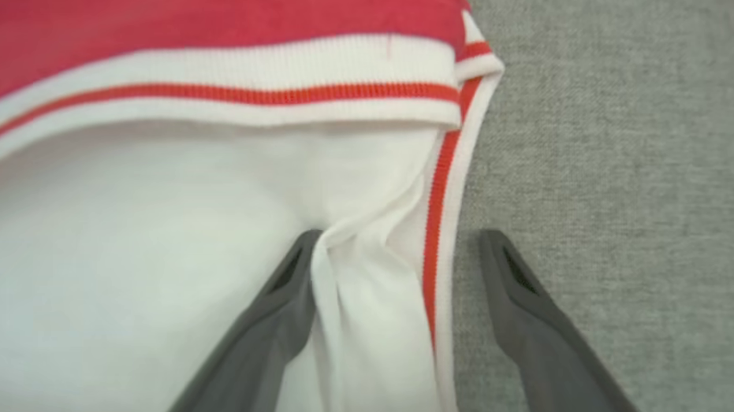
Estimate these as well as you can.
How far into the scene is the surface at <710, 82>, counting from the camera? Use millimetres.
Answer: 96 mm.
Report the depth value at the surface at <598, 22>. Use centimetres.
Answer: 9.8 cm.
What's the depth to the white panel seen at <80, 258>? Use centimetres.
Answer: 9.6 cm.
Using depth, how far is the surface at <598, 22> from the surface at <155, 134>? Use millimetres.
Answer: 115 mm.
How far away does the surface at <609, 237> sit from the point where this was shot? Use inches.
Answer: 3.6 in.
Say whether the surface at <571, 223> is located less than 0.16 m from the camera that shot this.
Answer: Yes.
